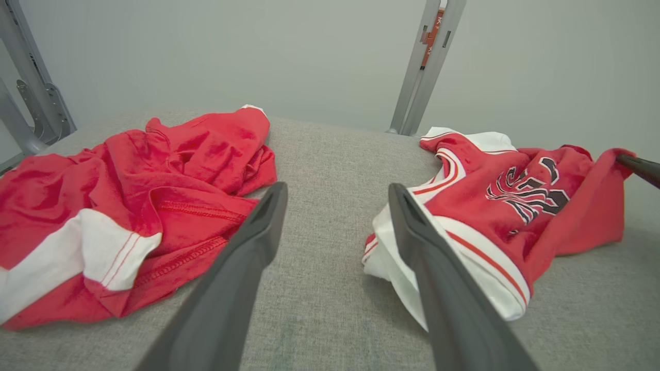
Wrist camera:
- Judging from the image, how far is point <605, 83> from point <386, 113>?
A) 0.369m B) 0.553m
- B
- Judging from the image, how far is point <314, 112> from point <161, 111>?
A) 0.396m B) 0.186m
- A
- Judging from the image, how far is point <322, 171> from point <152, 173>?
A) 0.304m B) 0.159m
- B
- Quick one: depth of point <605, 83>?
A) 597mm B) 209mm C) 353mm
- A
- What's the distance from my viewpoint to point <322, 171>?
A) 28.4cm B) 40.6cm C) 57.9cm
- A
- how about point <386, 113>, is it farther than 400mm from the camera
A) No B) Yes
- B
